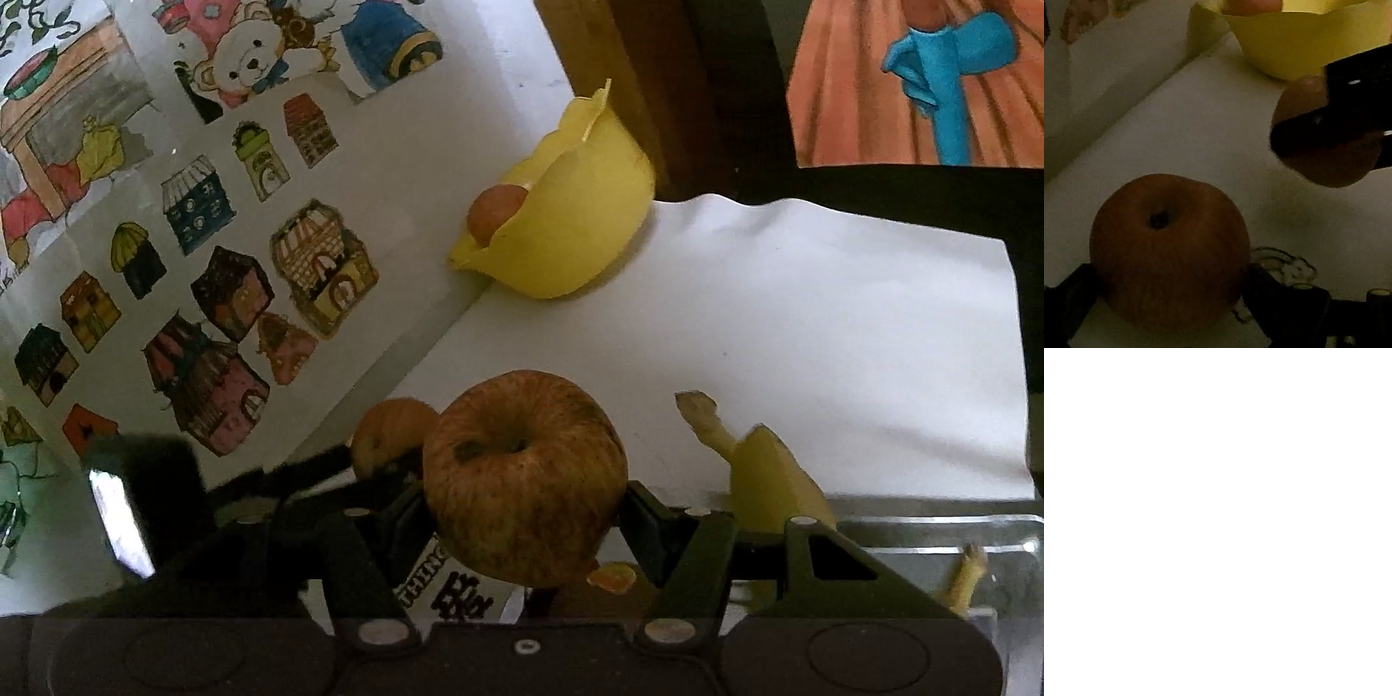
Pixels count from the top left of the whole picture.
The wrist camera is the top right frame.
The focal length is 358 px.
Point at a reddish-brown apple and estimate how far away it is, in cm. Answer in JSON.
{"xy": [1169, 253], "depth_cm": 11.8}
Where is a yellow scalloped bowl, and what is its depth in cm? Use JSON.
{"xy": [1316, 44], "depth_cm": 27.3}
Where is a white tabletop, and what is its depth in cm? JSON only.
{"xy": [1215, 121], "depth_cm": 28.1}
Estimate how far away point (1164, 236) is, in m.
0.122
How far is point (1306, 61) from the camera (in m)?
0.298
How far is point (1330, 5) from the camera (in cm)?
36.6
